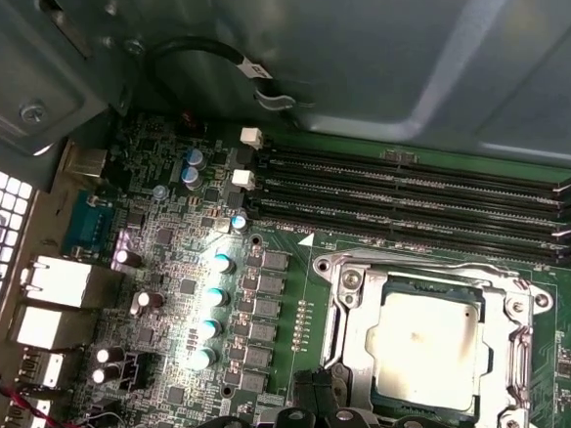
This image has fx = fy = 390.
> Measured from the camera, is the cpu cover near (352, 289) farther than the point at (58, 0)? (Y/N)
Y
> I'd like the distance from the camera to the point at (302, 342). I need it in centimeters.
16.5 centimeters
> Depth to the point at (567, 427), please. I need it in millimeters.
152 millimeters
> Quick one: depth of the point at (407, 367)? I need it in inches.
6.1 inches
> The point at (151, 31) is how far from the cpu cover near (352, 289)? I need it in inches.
5.0 inches
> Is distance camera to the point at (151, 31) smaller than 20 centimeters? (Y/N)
Y
